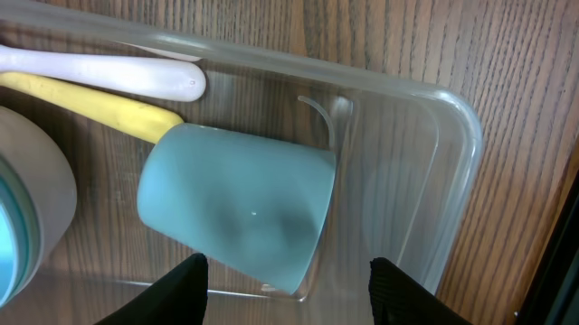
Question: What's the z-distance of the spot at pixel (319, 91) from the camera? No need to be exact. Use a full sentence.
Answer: From where the picture was taken, the spot at pixel (319, 91) is about 18 cm away.

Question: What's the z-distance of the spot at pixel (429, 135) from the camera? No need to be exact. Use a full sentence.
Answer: From where the picture was taken, the spot at pixel (429, 135) is about 19 cm away.

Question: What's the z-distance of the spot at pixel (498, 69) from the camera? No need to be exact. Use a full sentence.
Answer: From where the picture was taken, the spot at pixel (498, 69) is about 18 cm away.

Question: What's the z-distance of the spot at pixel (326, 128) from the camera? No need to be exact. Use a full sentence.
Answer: From where the picture was taken, the spot at pixel (326, 128) is about 18 cm away.

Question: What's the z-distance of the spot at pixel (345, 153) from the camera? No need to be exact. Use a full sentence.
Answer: From where the picture was taken, the spot at pixel (345, 153) is about 19 cm away.

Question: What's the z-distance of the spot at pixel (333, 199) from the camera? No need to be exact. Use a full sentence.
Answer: From where the picture was taken, the spot at pixel (333, 199) is about 20 cm away.

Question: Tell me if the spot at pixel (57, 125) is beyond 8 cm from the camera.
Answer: yes

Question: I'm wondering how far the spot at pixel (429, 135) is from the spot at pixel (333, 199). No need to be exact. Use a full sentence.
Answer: The distance of the spot at pixel (333, 199) from the spot at pixel (429, 135) is about 7 cm.

